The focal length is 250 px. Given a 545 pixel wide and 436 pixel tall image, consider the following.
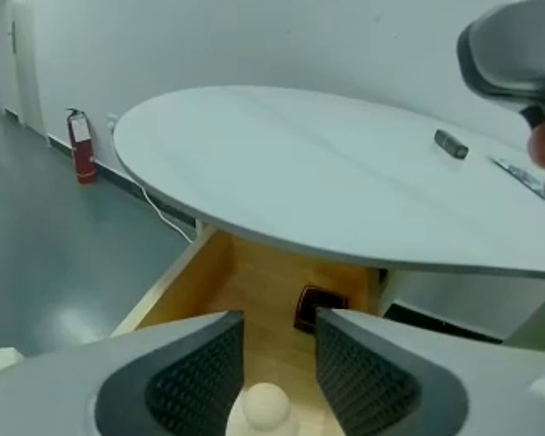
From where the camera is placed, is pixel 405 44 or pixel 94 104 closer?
pixel 405 44

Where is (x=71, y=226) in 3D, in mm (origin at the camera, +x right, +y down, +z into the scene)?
(-1056, 66, 1151)

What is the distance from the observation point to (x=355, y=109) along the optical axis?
1.491ft

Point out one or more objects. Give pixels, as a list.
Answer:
- wooden knob [263,406]

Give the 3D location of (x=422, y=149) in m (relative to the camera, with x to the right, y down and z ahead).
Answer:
(0.204, -0.091, 0.302)

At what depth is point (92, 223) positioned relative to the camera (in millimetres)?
1189

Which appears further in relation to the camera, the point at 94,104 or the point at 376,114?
the point at 94,104

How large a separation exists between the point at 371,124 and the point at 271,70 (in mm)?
461

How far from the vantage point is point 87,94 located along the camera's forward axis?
1.162 metres

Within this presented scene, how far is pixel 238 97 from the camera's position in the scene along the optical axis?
0.410 metres

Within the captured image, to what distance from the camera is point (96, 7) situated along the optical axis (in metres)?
0.848

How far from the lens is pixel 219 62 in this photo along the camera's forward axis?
0.745 metres

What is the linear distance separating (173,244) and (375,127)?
104.9cm

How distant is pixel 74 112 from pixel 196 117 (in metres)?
1.414

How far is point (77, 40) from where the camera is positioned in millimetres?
1011

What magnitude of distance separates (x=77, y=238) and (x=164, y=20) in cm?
107.2

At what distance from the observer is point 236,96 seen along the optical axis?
0.421 meters

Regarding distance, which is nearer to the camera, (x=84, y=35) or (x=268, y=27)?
(x=268, y=27)
